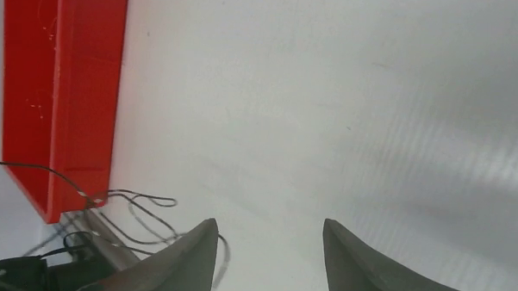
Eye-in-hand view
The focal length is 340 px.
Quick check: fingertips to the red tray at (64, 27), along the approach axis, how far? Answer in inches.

11.7 inches.

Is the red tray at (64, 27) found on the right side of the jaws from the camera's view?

No.

